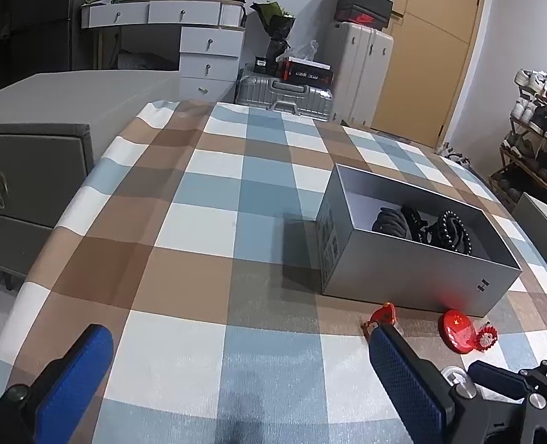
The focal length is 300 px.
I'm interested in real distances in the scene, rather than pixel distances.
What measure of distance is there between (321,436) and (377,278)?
0.12 metres

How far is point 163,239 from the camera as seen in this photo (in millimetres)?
234

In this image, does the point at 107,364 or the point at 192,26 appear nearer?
the point at 107,364

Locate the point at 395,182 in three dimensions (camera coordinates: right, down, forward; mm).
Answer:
(116, -38, 269)

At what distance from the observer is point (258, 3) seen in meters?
1.49

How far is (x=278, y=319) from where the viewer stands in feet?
0.65

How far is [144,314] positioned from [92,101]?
35.0cm

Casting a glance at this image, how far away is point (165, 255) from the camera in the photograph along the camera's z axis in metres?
0.22

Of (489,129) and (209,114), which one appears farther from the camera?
(489,129)

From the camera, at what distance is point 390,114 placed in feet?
7.18

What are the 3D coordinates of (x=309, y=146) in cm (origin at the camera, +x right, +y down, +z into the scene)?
(5.7, -11.8, 46.1)

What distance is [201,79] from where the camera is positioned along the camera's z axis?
5.106 feet

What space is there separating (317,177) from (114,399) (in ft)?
1.07

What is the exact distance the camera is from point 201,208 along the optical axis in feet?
0.91

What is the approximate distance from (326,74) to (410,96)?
3.713 feet

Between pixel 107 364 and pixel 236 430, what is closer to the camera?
pixel 107 364

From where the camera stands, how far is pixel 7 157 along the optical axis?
11.99 inches

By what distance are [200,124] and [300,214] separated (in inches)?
9.75

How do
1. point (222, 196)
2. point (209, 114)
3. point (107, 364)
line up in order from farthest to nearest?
point (209, 114) → point (222, 196) → point (107, 364)

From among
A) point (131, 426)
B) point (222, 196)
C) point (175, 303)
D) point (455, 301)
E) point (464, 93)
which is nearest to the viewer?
point (131, 426)

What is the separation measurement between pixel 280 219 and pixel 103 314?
0.587ft

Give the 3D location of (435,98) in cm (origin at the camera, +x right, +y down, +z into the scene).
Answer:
(134.5, -102.2, 208.6)

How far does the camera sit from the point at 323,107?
1447 millimetres
